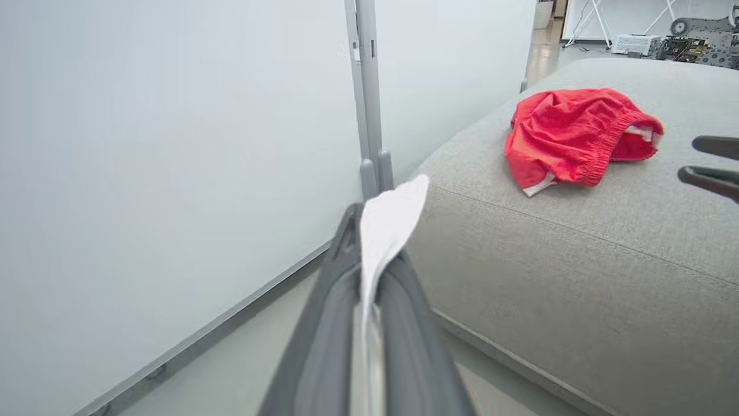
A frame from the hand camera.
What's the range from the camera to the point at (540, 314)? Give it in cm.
~37.7cm
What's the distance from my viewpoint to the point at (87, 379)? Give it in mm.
~437mm
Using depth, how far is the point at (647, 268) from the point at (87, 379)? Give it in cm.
~74.4cm
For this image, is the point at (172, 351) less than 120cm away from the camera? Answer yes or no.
yes
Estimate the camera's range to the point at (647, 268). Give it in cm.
~30.5cm
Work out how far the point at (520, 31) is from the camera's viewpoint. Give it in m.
~1.178m
